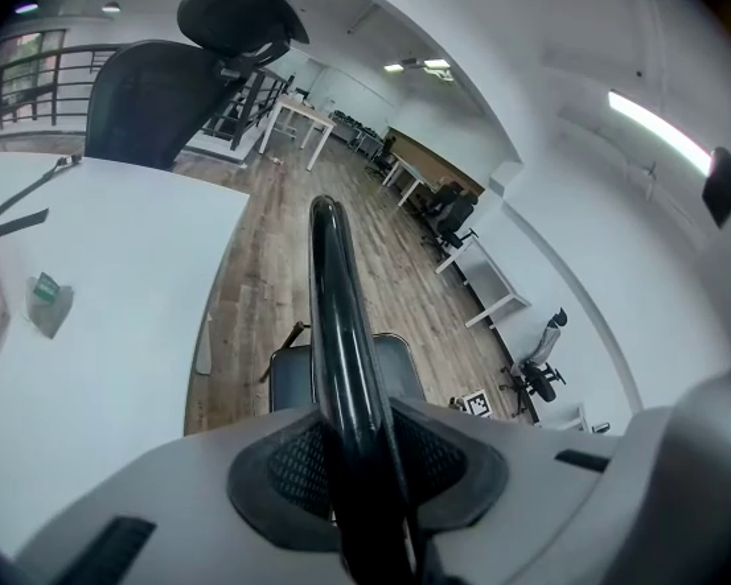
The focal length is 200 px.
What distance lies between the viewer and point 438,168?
417.4 centimetres

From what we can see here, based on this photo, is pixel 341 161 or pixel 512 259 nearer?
pixel 512 259

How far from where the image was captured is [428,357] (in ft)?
5.102

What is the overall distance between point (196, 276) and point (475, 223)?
395.6 cm

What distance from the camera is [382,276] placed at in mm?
1921

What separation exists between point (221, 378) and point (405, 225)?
3.419 metres

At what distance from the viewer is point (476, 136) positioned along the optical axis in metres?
3.349

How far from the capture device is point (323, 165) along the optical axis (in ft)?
10.335

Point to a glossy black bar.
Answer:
(339, 357)

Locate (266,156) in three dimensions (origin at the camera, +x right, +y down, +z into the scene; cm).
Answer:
(-129.8, -182.4, 220.9)

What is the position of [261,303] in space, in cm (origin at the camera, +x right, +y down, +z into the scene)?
(-57.9, 5.5, 102.7)

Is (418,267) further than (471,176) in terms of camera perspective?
No

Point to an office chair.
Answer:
[161, 86]

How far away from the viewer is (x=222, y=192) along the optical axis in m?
0.247

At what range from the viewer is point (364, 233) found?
2.293 meters

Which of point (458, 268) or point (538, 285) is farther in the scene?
point (458, 268)

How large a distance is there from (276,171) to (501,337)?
3.855 meters

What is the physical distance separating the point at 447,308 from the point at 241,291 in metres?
2.165

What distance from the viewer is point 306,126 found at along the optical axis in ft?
16.162
